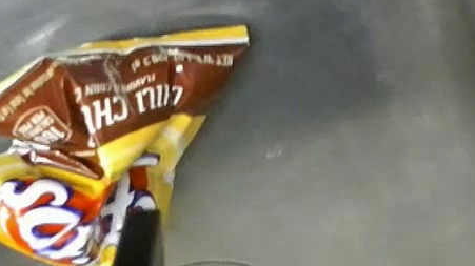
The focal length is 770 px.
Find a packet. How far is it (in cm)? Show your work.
Location: (98, 110)
Endpoints: (6, 78), (177, 160)
Span in the image = √((177 - 6)² + (160 - 78)²) = 190 px
True span ≈ 7.6 cm
Depth = focal length × true span / span in the image = 770 × 7.6 / 190 = 30.8 cm
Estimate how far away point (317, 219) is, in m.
0.377
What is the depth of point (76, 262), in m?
0.328
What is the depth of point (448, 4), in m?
0.319
